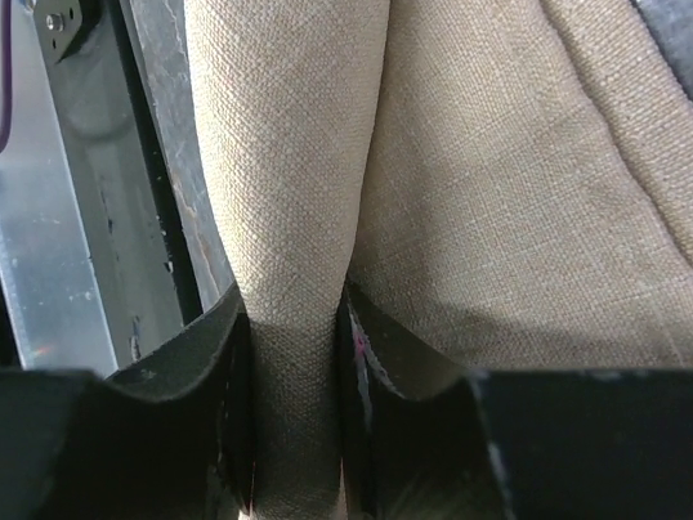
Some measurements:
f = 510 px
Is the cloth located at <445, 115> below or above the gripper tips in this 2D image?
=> Above.
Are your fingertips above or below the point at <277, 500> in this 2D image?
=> Above.
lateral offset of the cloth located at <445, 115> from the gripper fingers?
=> Right: 3.4 cm.
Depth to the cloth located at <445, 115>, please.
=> 11.5 cm.
